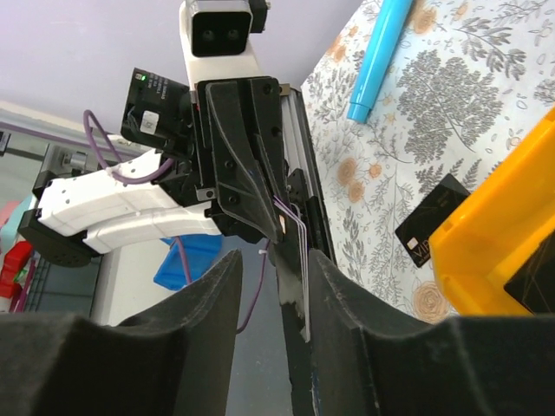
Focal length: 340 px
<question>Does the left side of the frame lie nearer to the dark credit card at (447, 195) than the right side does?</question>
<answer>No</answer>
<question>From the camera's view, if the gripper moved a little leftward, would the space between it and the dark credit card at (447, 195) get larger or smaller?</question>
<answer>Larger</answer>
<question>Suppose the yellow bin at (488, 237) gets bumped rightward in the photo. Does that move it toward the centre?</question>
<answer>No</answer>
